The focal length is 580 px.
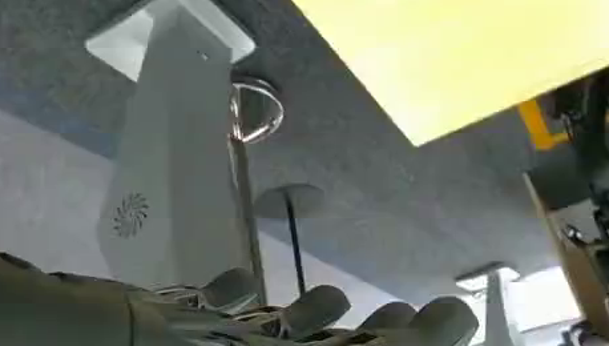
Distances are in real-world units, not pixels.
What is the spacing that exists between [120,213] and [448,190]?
1.574 metres

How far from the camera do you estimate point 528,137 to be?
2.106 metres

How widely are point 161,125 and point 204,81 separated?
191mm

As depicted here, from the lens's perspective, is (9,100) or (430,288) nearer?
(9,100)

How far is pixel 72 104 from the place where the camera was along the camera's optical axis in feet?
5.051

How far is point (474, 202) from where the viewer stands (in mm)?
2514

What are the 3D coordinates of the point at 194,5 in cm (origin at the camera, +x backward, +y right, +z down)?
(-128.1, -24.4, -37.1)

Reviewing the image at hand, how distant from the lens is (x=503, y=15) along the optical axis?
0.433 meters

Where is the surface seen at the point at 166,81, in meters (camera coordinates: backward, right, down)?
(-1.193, -0.285, -0.188)

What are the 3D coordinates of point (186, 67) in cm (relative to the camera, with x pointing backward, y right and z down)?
(-124.4, -25.4, -22.8)

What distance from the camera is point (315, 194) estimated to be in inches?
87.20

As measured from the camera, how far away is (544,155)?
2.233 metres

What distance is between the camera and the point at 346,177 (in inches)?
84.37

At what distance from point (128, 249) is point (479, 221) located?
1.996 meters

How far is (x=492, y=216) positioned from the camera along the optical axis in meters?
2.687

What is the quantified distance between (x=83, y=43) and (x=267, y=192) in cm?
94.8

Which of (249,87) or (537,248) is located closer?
(249,87)

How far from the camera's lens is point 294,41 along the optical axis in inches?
58.09

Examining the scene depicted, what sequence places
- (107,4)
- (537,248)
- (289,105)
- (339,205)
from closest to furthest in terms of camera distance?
(107,4) → (289,105) → (339,205) → (537,248)

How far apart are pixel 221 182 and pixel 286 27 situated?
448 mm

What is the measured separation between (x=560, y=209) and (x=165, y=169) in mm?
1994

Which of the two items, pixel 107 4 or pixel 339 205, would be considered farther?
pixel 339 205

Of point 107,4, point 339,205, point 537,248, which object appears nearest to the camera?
point 107,4
